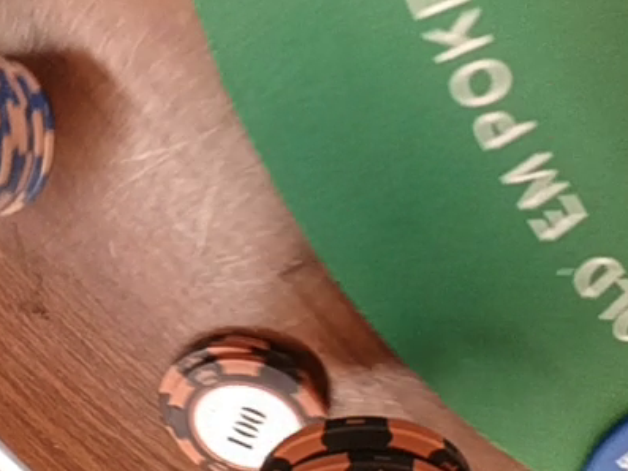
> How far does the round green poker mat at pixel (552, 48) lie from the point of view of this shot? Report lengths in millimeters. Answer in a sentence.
From the viewpoint of this photo, the round green poker mat at pixel (552, 48) is 99 mm away.
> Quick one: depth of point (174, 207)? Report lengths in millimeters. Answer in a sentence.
From the look of it, point (174, 207) is 119 mm from the camera.
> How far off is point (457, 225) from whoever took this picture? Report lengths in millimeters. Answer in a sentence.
From where the picture was taken, point (457, 225) is about 112 mm away.
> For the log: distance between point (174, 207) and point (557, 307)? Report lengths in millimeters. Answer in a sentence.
Measured point to point, point (174, 207) and point (557, 307) are 91 mm apart.
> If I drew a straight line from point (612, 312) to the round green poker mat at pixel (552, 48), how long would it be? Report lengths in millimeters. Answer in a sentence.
Between point (612, 312) and the round green poker mat at pixel (552, 48), the distance is 64 mm.
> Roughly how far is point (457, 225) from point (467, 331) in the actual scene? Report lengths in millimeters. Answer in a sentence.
From point (457, 225) to point (467, 331) it is 26 mm.
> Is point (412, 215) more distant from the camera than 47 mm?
Yes
